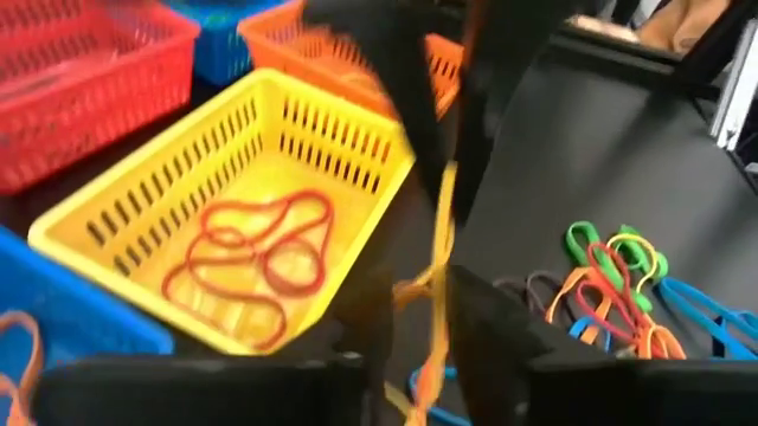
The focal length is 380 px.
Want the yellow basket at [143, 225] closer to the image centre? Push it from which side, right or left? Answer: left
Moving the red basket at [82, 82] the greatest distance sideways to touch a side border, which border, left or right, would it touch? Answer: right
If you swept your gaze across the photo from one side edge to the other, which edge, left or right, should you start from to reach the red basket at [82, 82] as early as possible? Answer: left
